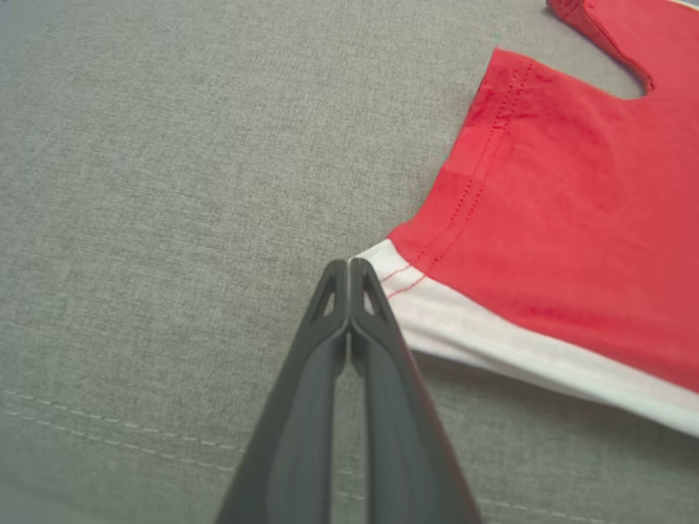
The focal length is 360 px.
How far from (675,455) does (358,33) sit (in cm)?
22.5

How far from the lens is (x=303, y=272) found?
12.2cm

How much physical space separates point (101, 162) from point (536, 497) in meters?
0.187

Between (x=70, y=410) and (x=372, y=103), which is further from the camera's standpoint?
(x=372, y=103)

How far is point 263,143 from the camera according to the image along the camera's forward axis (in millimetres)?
145

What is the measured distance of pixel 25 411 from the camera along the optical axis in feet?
0.320

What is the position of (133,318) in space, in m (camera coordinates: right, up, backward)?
(-0.068, -0.018, -0.111)

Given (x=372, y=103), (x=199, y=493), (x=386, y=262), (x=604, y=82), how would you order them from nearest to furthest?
(x=199, y=493)
(x=386, y=262)
(x=372, y=103)
(x=604, y=82)

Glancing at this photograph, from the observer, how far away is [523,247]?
0.135 meters

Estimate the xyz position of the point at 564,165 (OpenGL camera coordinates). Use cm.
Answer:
(9.4, 4.2, -15.6)

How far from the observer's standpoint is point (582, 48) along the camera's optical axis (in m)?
0.210

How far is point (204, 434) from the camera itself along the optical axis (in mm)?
102

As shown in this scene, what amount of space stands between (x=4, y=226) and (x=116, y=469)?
0.094 meters

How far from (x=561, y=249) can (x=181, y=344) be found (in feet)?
0.453

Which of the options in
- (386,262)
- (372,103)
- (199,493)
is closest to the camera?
(199,493)

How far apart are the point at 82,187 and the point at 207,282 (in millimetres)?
64

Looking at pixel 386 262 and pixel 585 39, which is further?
pixel 585 39

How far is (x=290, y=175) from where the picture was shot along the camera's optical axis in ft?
0.454

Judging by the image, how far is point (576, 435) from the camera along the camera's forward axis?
11.0 centimetres

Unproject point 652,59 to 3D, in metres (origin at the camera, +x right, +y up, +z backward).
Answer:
(0.177, 0.119, -0.203)

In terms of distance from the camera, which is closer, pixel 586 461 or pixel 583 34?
pixel 586 461

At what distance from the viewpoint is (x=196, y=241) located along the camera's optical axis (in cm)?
12.3

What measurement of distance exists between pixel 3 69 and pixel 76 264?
125mm
